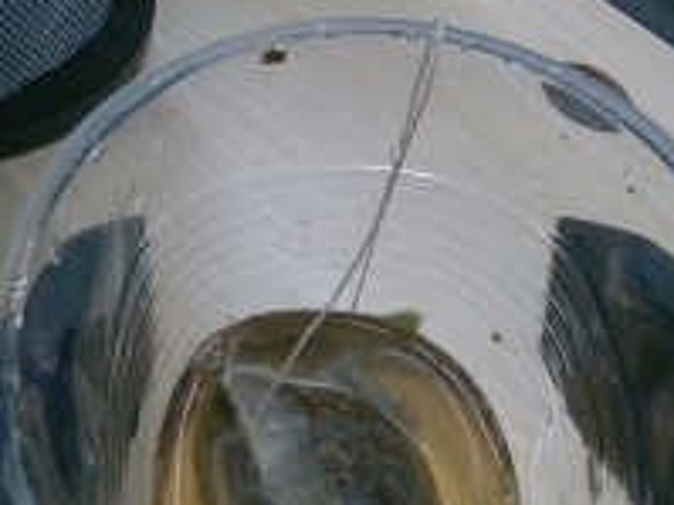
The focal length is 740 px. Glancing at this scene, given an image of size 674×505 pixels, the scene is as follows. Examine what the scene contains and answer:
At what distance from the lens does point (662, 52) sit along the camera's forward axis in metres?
0.438

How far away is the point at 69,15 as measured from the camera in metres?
0.285

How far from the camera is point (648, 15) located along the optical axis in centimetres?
162.4

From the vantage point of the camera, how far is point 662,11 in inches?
64.58

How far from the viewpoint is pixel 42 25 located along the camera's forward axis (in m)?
0.275
